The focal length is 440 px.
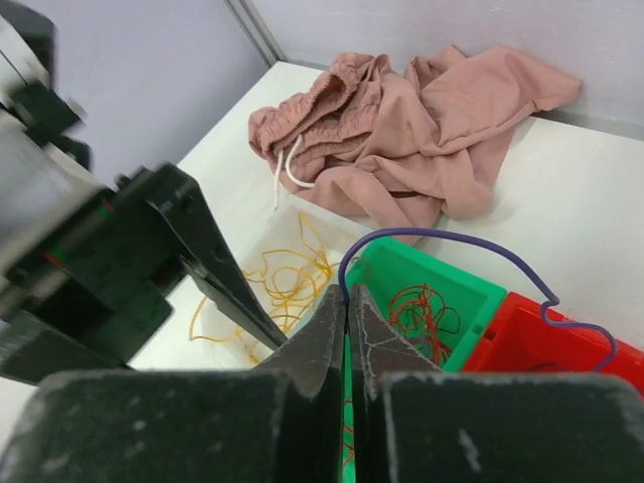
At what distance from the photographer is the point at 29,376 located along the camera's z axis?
0.17 m

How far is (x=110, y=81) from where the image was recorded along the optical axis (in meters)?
0.67

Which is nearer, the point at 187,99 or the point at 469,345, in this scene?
the point at 469,345

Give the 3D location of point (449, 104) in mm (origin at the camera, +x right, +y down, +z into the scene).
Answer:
(140, -151, 469)

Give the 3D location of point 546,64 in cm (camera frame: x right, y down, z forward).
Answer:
(23.2, -18.2, 43.0)

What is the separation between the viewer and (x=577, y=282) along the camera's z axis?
345 mm

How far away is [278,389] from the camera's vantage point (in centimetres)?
3.6

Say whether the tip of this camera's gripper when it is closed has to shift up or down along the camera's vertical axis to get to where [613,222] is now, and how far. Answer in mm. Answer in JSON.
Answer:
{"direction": "up", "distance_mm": 33}

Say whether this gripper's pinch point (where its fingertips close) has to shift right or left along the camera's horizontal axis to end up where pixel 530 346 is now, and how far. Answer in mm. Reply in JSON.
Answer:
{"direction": "right", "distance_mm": 142}

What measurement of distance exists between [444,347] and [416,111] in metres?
0.23

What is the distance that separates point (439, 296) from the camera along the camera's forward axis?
1.109 ft

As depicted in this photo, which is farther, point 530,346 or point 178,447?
point 530,346

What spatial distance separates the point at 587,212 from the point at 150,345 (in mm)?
493

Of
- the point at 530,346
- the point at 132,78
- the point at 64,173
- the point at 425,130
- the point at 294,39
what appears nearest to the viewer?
the point at 64,173

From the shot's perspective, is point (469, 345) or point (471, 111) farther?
point (471, 111)

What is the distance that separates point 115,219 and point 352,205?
0.30 metres

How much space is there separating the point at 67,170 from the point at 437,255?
1.126 ft

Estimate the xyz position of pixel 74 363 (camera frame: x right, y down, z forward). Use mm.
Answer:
(-99, 49, 181)

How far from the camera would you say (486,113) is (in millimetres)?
445

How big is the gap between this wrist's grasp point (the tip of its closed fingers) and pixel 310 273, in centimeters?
32.8

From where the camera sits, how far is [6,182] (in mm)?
126

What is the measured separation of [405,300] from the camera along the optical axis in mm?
372

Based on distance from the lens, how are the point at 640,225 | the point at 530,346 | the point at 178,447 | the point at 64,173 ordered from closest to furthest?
1. the point at 178,447
2. the point at 64,173
3. the point at 530,346
4. the point at 640,225

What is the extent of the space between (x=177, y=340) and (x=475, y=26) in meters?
0.48

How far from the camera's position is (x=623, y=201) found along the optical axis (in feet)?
1.19

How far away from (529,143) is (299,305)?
0.29 meters

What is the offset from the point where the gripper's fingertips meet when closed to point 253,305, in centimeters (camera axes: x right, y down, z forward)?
(-4.4, 1.5, 7.7)
